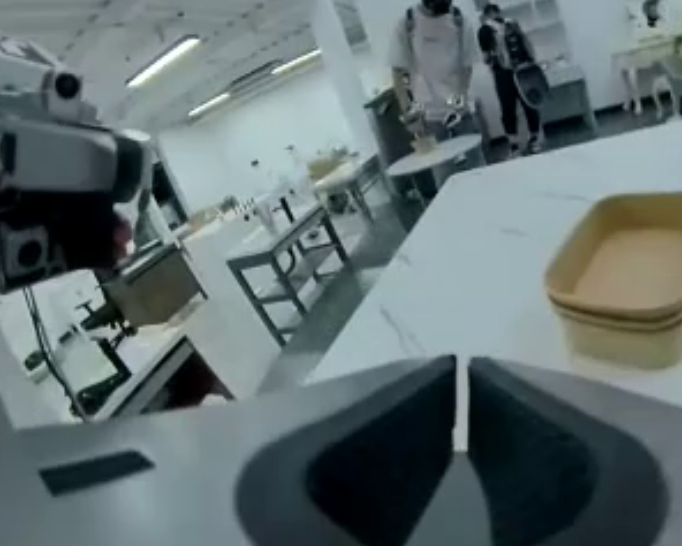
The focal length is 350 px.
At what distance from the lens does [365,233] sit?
120.60 inches

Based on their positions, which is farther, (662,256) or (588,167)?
(588,167)

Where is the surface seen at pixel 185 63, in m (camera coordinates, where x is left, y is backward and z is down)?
(2.354, -4.412, -2.711)

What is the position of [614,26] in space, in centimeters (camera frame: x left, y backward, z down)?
(-279.4, -229.2, -261.3)

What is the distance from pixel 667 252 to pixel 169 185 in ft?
24.756

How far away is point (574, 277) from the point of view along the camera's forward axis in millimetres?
263

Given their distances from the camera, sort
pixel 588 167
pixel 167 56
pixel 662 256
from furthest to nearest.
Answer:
pixel 167 56, pixel 588 167, pixel 662 256

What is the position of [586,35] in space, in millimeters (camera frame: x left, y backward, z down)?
(-2497, -2476, -2514)

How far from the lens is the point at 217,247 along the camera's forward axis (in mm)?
4788

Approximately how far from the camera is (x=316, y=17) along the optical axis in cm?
298.7

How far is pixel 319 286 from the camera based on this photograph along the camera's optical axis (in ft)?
8.431

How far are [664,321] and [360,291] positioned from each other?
2094 mm

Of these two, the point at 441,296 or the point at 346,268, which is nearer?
the point at 441,296

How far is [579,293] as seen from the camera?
25.7 cm

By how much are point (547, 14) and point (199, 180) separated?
620.9 cm

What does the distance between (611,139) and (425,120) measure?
1224 millimetres

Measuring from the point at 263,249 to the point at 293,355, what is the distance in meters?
0.610

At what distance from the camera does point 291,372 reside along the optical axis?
1.865m

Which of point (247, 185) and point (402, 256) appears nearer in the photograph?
point (402, 256)

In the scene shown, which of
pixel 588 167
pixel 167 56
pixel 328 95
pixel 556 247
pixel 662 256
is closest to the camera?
pixel 662 256

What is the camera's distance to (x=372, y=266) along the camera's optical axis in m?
2.462

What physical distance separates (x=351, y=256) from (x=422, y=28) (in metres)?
1.741

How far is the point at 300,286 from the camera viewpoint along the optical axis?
229.1 centimetres
